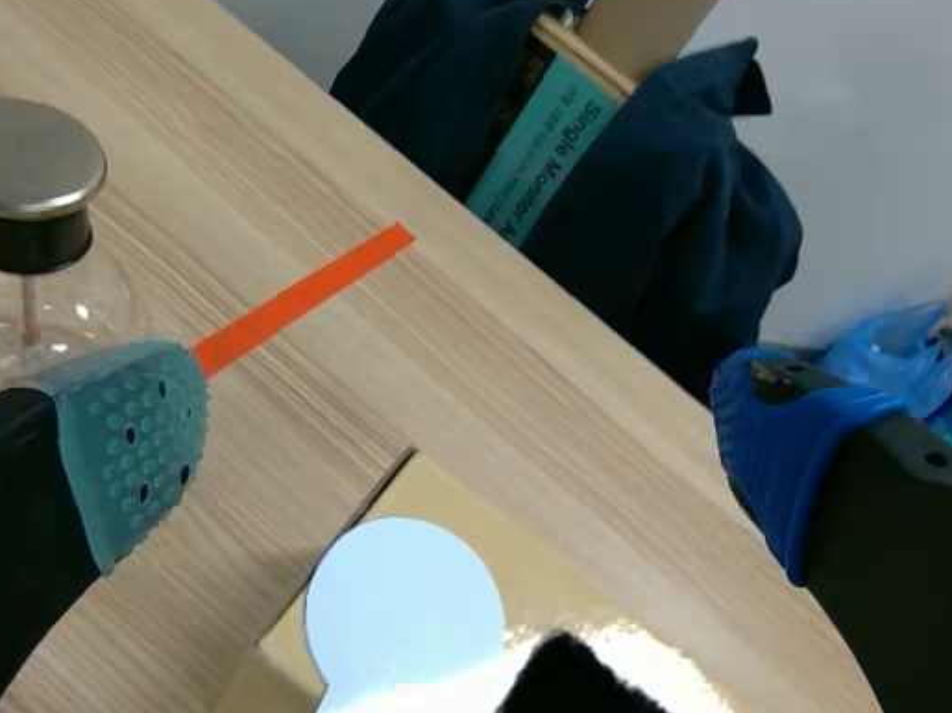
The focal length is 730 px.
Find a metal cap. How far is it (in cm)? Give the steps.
Position in the image: (19, 165)
Opposite edges: (14, 98), (14, 272)
Span in the image = 272 − 98 = 174 px
Real span ≈ 5.6 cm
Distance = focal length × real span / span in the image = 730 × 5.6 / 174 = 23.5 cm
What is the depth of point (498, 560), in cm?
26.8
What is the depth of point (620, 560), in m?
0.418
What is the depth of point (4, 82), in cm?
42.5
